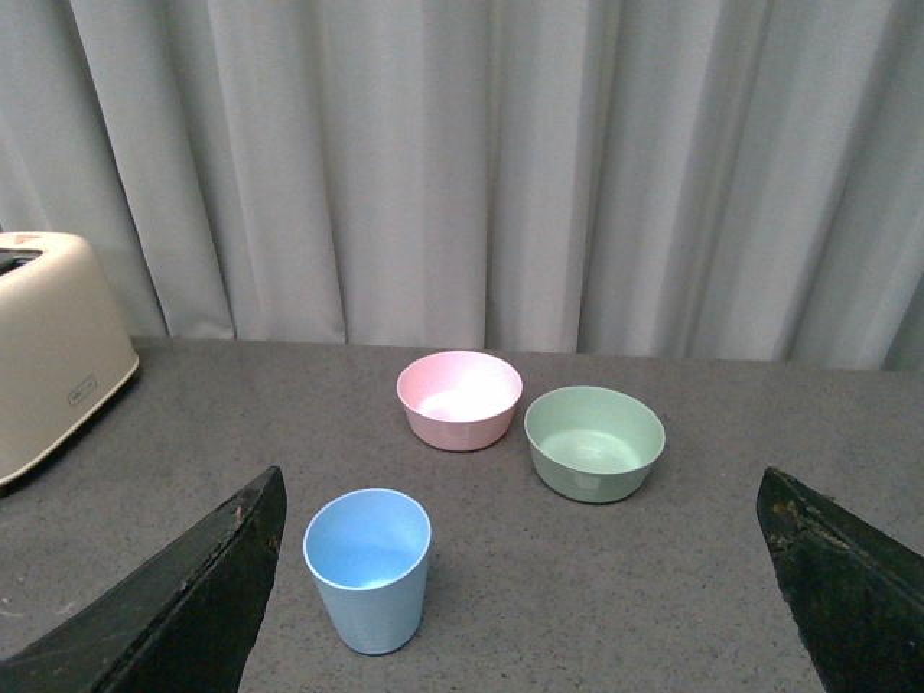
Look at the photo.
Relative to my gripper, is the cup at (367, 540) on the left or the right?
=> Left for the cup at (367, 540).
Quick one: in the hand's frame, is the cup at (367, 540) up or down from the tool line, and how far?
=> 23.9 cm down in the wrist view.
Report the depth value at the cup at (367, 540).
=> Approximately 39.4 cm.
